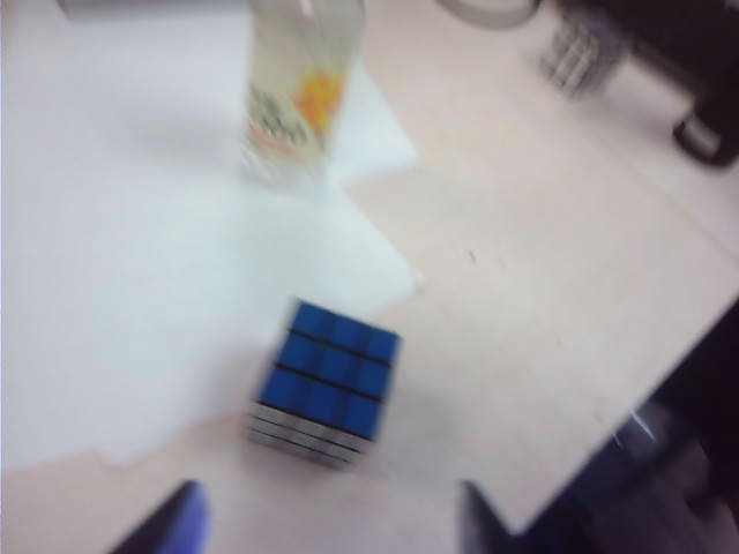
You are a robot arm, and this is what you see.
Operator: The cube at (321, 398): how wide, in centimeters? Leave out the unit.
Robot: 5.3
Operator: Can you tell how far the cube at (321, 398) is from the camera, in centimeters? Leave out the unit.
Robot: 23.4
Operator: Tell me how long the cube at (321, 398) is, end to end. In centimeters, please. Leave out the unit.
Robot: 7.6
